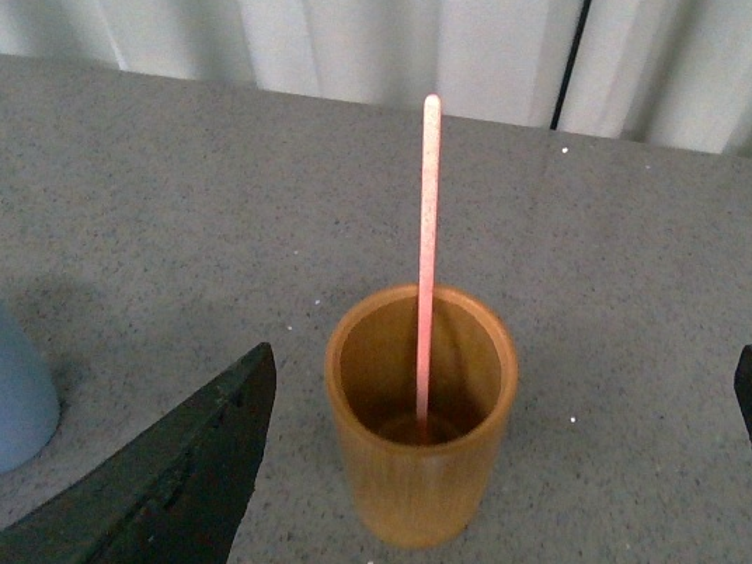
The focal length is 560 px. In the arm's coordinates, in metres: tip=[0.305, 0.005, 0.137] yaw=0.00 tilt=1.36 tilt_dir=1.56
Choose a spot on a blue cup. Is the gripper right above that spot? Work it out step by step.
Blue cup: at (30, 403)
Spot straight below the gripper: below the picture
Error right in the picture ~ -0.217 m
Error up in the picture ~ 0.093 m
Picture right, in the arm's axes = (cos(yaw), sin(yaw)) = (cos(0.00), sin(0.00)) = (1.000, 0.000)
Picture up, in the arm's axes = (-sin(yaw), cos(yaw)) = (0.000, 1.000)
Move = error right * picture right + error up * picture up = -0.217 * (1.000, 0.000) + 0.093 * (0.000, 1.000) = (-0.217, 0.093) m
New position = tip + move = (0.305, 0.005) + (-0.217, 0.093) = (0.088, 0.098) m
Length of the move = sqrt((-0.217)**2 + 0.093**2) = 0.236 m
Lined up (within 0.02 m)? 0.236 >= 0.02, so no
